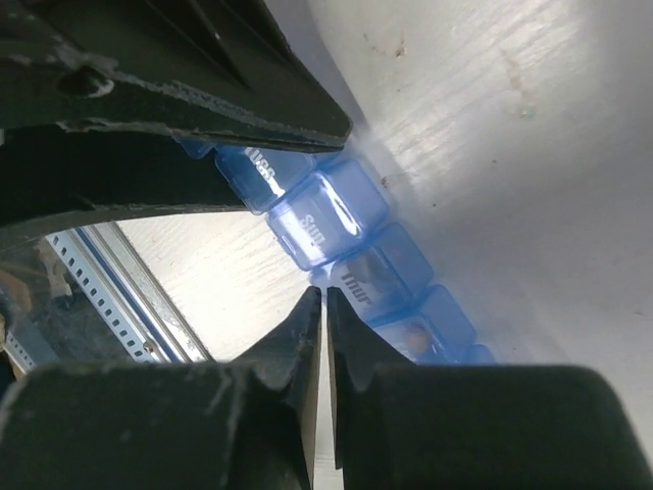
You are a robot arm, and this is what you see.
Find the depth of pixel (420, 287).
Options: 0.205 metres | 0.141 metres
0.141 metres
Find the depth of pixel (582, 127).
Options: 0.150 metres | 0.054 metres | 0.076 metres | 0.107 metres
0.107 metres
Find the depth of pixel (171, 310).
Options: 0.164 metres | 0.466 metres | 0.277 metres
0.277 metres
